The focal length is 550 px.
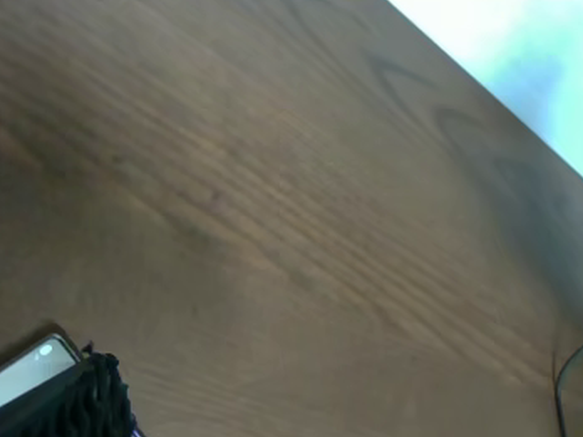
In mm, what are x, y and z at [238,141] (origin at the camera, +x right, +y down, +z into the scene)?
(-35, -55, 396)

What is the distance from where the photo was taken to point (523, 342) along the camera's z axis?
52.9 centimetres

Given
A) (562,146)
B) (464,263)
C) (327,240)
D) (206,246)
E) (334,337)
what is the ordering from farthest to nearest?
(562,146), (464,263), (327,240), (334,337), (206,246)

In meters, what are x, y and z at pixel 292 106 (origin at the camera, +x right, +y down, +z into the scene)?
(0.002, -0.089, 0.437)

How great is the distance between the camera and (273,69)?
1.439ft

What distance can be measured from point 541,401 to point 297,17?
0.437 metres

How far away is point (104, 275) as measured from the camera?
314 millimetres

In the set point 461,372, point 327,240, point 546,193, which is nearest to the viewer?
point 327,240

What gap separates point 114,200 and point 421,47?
39.8cm

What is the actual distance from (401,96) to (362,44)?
0.063 metres

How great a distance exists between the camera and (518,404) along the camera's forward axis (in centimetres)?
49.2

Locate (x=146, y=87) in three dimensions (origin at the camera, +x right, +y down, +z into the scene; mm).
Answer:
(-90, -84, 366)

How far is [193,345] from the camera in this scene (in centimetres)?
33.0

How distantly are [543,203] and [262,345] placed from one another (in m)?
0.462

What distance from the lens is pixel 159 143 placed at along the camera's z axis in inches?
14.12

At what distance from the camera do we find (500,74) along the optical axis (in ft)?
2.071

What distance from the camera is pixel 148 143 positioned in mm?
354

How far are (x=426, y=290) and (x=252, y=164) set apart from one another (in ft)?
0.616

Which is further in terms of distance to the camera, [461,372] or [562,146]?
[562,146]

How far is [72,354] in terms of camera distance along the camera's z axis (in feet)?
0.949

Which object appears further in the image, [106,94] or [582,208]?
[582,208]

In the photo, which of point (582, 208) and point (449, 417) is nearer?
point (449, 417)
